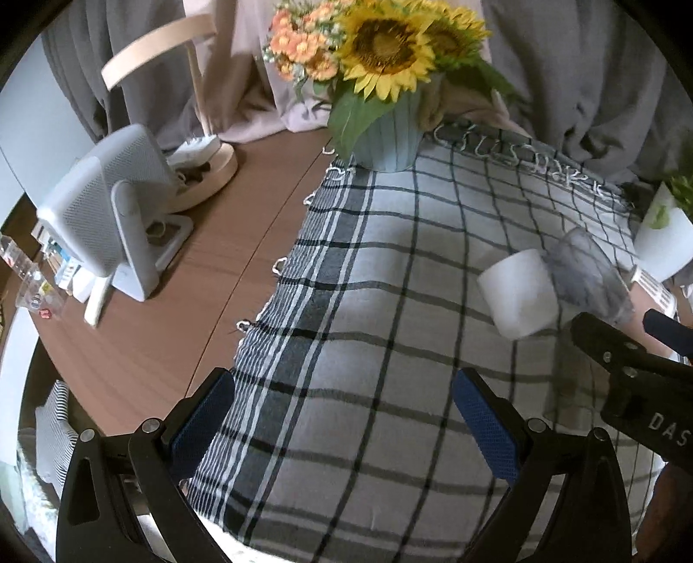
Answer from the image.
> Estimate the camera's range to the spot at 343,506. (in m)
0.159 m
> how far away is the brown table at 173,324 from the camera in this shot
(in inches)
10.2 in
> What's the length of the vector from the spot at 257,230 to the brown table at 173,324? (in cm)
15.7 cm
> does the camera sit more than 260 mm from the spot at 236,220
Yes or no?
Yes
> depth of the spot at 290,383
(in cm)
21.6 cm
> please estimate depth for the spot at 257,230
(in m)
0.321 m
